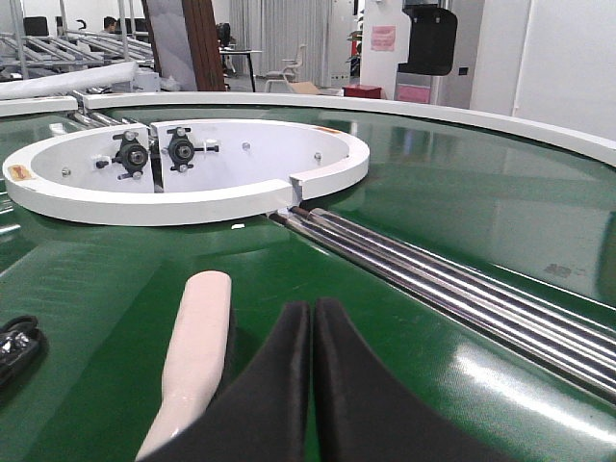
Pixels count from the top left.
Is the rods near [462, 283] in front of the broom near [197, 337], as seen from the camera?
No
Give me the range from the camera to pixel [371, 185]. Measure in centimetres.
The depth is 83.9cm.
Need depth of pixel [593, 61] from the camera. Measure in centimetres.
It's 297.8cm away.
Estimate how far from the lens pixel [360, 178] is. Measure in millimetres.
That's 824mm.
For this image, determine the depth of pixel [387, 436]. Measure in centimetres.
Estimated at 6.3cm.
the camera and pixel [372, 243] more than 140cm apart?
No
